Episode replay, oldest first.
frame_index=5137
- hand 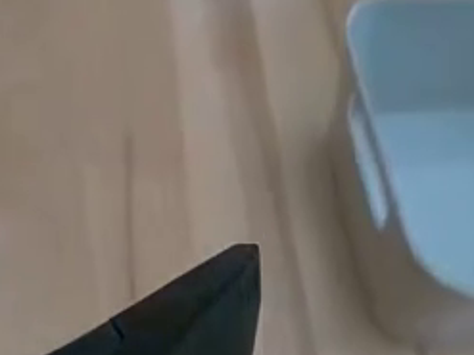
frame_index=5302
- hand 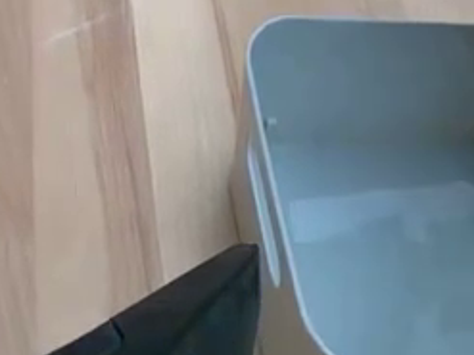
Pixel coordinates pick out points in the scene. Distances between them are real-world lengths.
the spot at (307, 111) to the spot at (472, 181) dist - 4.0 inches
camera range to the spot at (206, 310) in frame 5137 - 3.2 inches
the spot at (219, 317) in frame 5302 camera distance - 3.4 inches
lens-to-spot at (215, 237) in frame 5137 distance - 11.2 inches
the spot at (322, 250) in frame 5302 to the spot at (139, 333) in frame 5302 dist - 8.3 inches
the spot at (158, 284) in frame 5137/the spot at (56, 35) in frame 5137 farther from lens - the spot at (56, 35) in frame 5137
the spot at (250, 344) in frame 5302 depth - 3.9 inches
